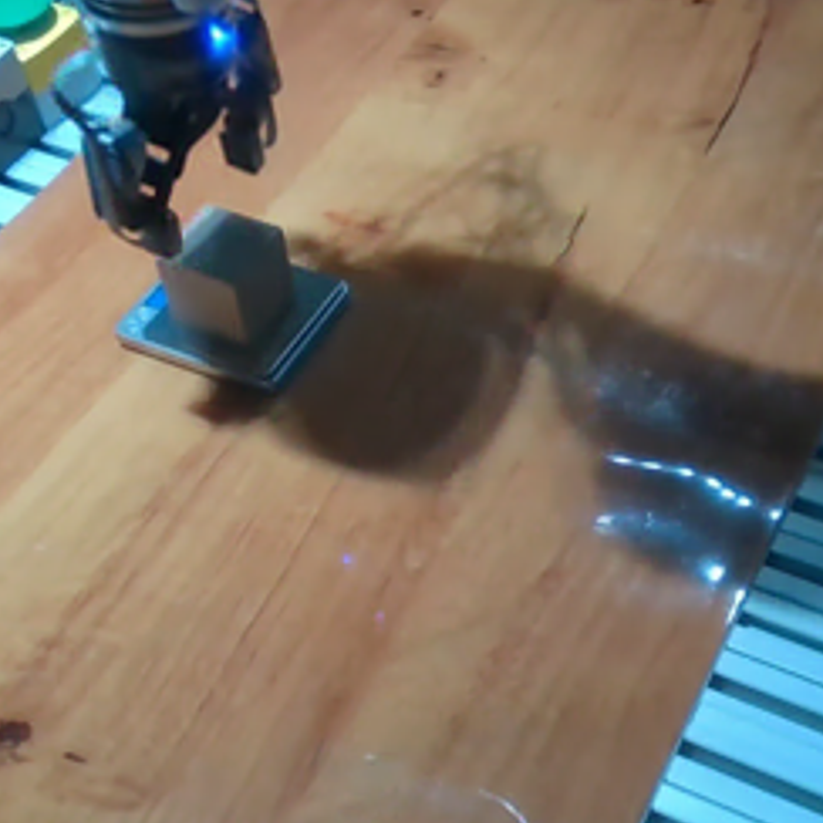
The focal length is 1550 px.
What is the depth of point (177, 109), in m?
0.886
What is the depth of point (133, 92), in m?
0.858
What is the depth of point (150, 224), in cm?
91.5
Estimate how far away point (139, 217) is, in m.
0.894
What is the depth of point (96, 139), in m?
0.859
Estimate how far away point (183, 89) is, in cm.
85.5
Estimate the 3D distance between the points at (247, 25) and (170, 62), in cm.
9.7
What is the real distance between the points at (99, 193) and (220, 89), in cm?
9.3
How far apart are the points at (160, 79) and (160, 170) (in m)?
0.066
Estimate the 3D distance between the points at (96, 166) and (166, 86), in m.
0.063
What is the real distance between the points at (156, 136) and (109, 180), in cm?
3.7
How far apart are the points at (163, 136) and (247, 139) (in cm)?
9.5
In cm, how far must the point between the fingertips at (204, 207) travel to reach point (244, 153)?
4.5
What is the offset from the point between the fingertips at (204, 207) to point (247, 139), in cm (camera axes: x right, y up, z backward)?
2.7, 4.3, -0.3
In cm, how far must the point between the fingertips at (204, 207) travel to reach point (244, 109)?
7.2
